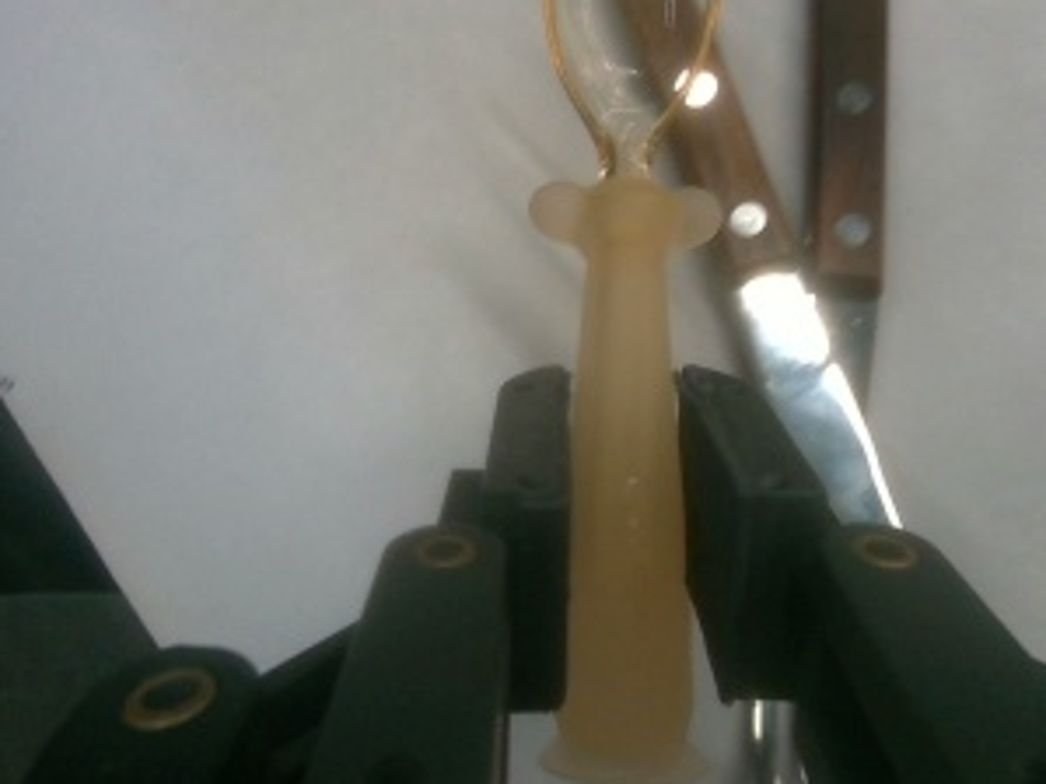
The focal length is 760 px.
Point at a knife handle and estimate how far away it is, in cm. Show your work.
Position in the image: (851, 120)
Edges: (814, 123), (884, 124)
Apparent span = sqrt((884 - 814)^2 + (124 - 123)^2) = 70 px
True span: about 1.3 cm
Distance from the camera = focal length * true span / apparent span = 760 * 1.3 / 70 = 14.1 cm
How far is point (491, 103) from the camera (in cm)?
15.3
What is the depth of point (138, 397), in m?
0.139
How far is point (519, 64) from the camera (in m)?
0.155
